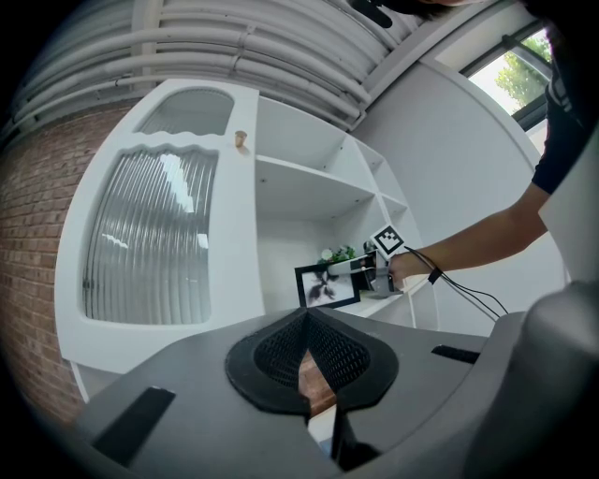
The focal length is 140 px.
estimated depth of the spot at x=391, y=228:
11.4 inches
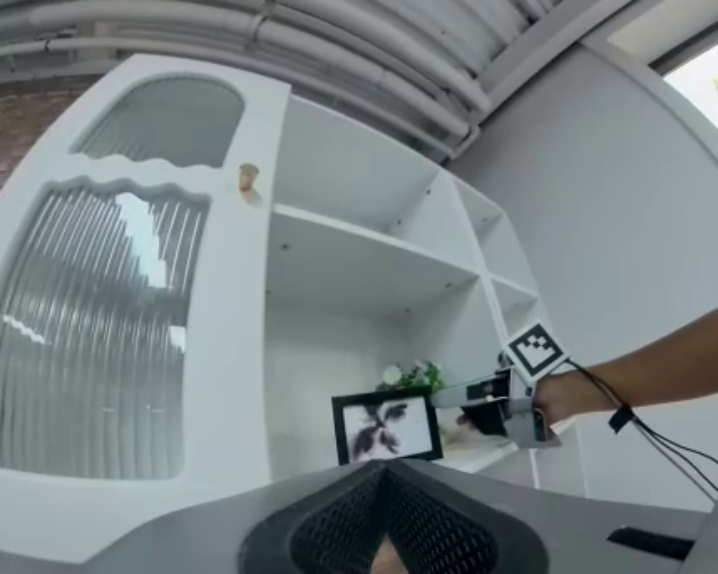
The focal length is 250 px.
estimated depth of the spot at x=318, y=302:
19.4 inches
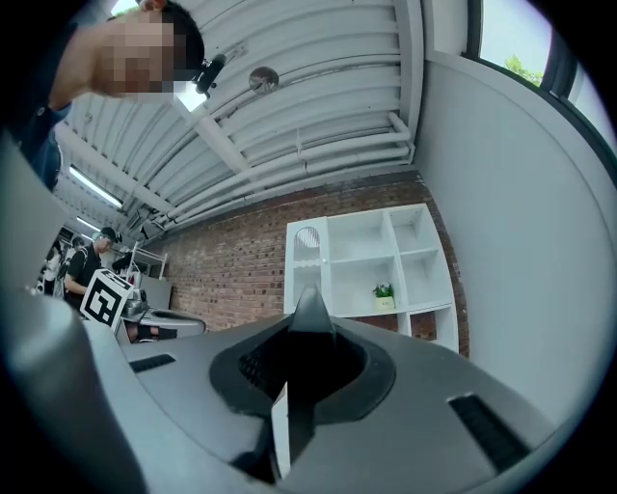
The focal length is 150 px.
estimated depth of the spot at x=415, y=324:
33.2 inches
